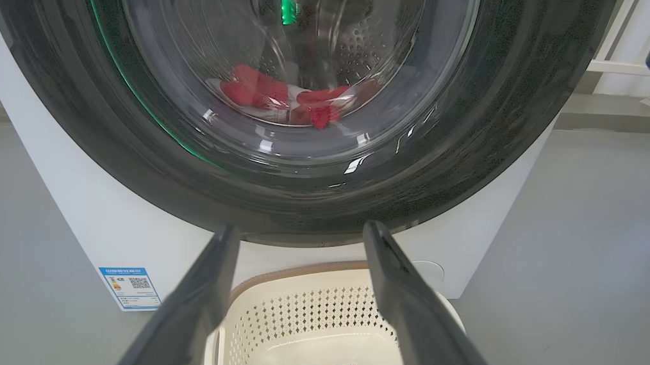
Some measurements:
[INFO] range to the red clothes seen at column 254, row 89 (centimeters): 36.5
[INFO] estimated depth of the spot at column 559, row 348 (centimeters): 48.7
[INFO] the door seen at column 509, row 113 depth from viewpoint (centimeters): 28.0
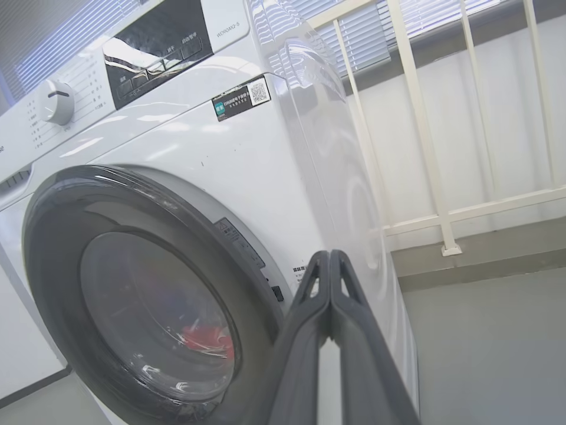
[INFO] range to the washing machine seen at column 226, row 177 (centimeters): 31.6
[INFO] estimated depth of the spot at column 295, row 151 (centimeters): 29.2
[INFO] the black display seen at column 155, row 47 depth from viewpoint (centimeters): 31.7
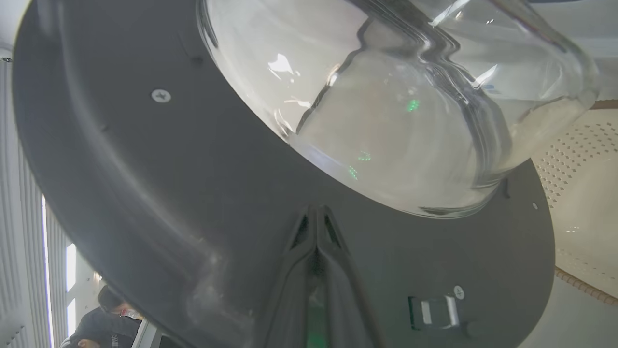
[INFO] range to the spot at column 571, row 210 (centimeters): 36.6
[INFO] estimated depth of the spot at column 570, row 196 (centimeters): 37.2
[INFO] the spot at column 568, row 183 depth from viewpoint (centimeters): 36.8
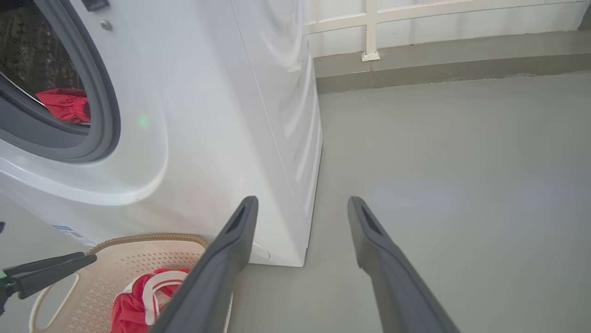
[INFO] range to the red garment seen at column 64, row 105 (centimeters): 32.2
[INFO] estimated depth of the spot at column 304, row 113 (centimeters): 40.8
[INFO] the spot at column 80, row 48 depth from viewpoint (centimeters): 18.8
